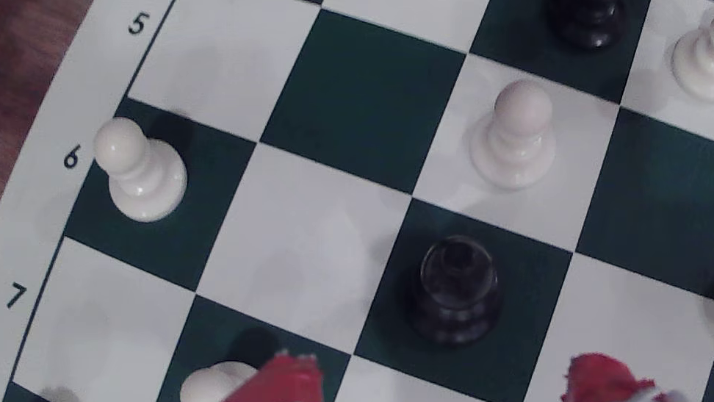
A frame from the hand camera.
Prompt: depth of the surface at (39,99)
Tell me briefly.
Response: Close to 210 mm.

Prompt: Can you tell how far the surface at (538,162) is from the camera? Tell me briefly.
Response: Roughly 189 mm from the viewpoint.

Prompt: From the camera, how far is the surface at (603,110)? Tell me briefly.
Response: 199 mm.

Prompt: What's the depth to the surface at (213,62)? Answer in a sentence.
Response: It's about 208 mm away.

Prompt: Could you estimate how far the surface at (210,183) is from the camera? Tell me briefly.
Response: Somewhere near 200 mm.

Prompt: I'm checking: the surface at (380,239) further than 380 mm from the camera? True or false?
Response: false

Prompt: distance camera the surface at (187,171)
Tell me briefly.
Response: Roughly 201 mm.

